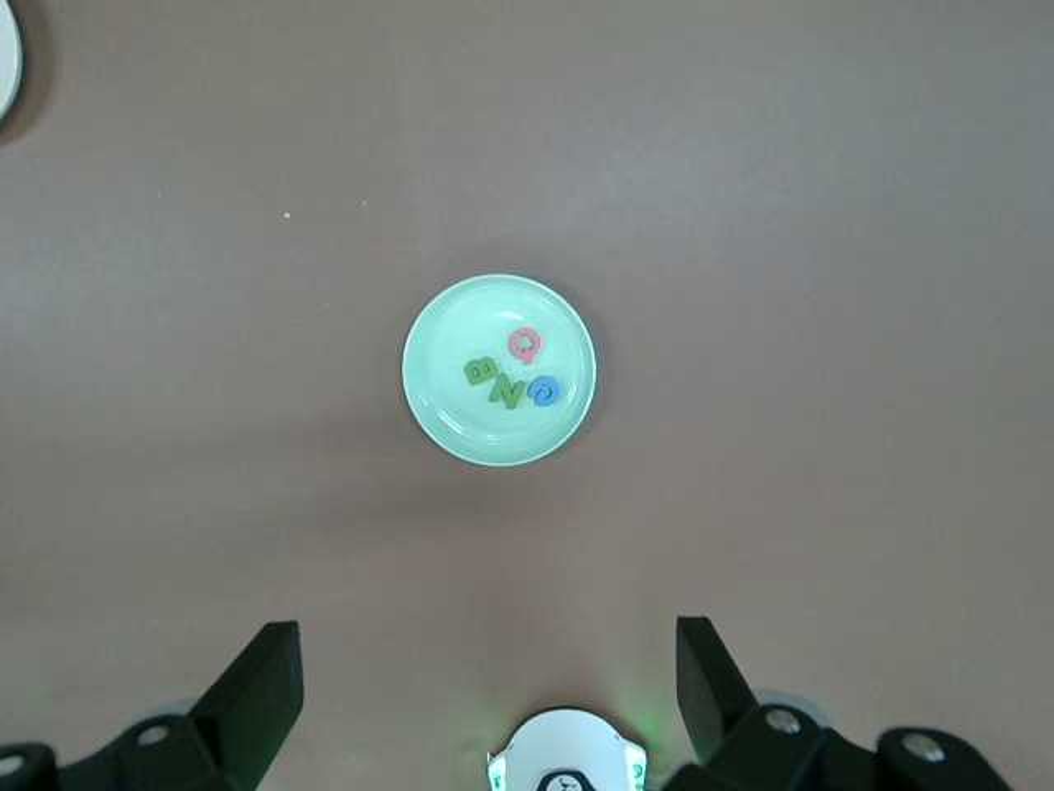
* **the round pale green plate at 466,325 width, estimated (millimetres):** 199
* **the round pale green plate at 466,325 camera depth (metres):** 0.667
